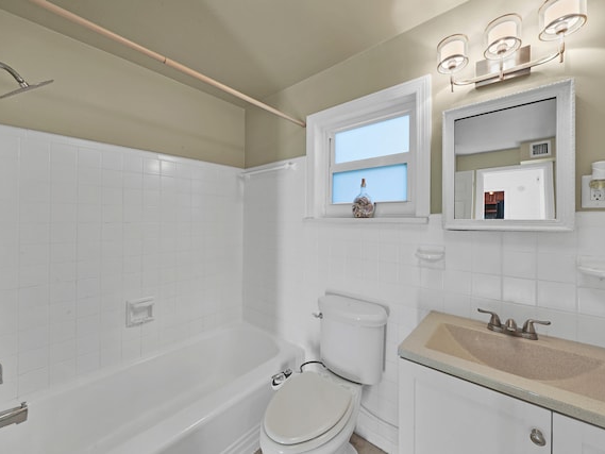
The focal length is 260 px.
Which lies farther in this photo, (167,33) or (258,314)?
(258,314)

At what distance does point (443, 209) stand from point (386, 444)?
139 cm

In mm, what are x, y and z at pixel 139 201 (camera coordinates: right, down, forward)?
(-1101, -173, 1767)

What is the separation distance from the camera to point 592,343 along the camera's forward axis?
3.33 feet

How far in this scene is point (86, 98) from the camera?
5.19ft

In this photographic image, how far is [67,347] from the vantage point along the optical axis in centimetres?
149

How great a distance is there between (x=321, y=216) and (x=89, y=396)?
1.76 meters

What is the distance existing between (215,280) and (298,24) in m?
1.86

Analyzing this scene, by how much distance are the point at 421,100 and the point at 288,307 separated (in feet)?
5.29

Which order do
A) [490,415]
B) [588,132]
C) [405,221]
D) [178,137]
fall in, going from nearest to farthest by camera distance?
[490,415]
[588,132]
[405,221]
[178,137]

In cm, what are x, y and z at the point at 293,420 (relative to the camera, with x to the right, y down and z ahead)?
(-4, 85, 115)

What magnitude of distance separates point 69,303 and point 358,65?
2239 mm

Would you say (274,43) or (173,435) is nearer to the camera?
(173,435)

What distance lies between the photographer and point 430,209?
1.39m

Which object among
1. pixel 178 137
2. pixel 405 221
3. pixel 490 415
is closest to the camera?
pixel 490 415

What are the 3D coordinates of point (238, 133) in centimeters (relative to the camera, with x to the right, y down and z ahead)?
(-58, -85, 238)

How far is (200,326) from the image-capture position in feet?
6.87

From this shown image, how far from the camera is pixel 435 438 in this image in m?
0.91

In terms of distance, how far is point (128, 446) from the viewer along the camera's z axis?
1.04 metres

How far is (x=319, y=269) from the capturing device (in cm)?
184

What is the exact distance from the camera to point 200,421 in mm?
1207

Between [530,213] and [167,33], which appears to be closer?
[530,213]

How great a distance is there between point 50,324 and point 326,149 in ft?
6.45
